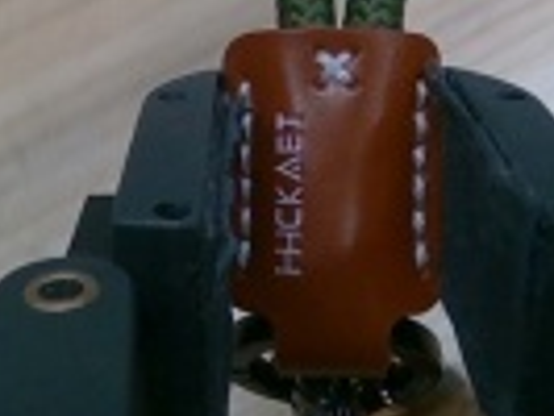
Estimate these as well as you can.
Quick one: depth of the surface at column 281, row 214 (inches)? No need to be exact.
Roughly 4 inches from the viewpoint.
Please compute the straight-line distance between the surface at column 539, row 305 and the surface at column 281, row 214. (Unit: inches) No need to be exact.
Straight line: 1 inch.
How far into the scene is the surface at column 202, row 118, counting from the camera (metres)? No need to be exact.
About 0.09 metres from the camera.
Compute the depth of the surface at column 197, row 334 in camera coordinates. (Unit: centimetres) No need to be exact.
8 centimetres, roughly.
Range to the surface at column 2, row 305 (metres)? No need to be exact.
That's 0.07 metres.
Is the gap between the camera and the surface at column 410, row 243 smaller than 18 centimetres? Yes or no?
yes
